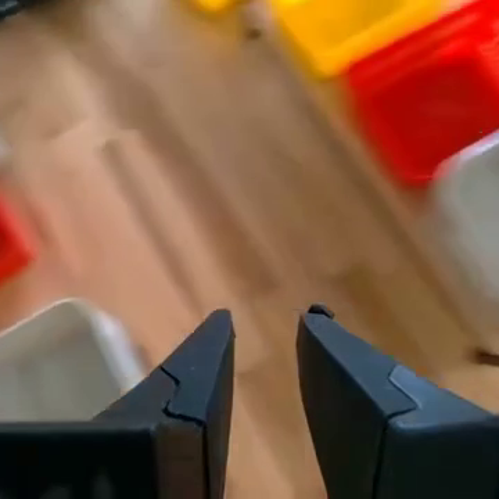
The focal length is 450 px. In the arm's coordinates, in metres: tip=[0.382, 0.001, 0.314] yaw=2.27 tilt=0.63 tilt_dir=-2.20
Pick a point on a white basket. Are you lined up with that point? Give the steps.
White basket: at (47, 373)
Going straight down, the gripper lands at: (292, 354)
Offset right in the image ≈ -0.240 m
Offset up in the image ≈ -0.019 m
Image right, in the arm's axes = (cos(yaw), sin(yaw)) = (cos(2.27), sin(2.27)) = (-0.644, 0.765)
Image up, in the arm's axes = (-sin(yaw), cos(yaw)) = (-0.765, -0.644)
Move = offset right × image right + offset up × image up = -0.240 × (-0.644, 0.765) + (-0.019) × (-0.765, -0.644) = (0.169, -0.171) m
Target = tip + move = (0.382, 0.001) + (0.169, -0.171) = (0.551, -0.170) m
Length of the move = √(0.169² + (-0.171)²) = 0.240 m
Lined up (within 0.02 m)? 0.240 ≥ 0.02, so no
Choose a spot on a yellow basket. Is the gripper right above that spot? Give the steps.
Yellow basket: at (337, 29)
Going straight down, the gripper lands at: (292, 354)
Offset right in the image ≈ 0.055 m
Offset up in the image ≈ 0.311 m
Image right, in the arm's axes = (cos(yaw), sin(yaw)) = (cos(2.27), sin(2.27)) = (-0.644, 0.765)
Image up, in the arm's axes = (-sin(yaw), cos(yaw)) = (-0.765, -0.644)
Move = offset right × image right + offset up × image up = 0.055 × (-0.644, 0.765) + 0.311 × (-0.765, -0.644) = (-0.273, -0.158) m
Target = tip + move = (0.382, 0.001) + (-0.273, -0.158) = (0.109, -0.157) m
Length of the move = √((-0.273)² + (-0.158)²) = 0.315 m
Lined up (within 0.02 m)? 0.315 ≥ 0.02, so no
